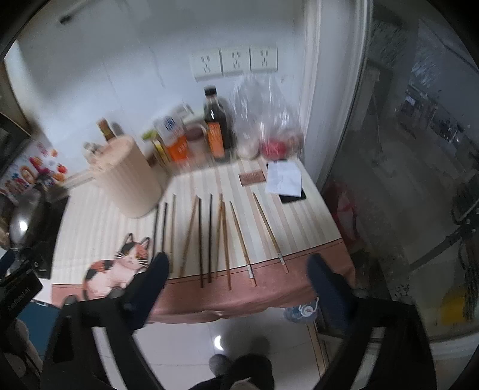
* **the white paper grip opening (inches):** 4.0
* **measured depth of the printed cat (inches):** 15.7
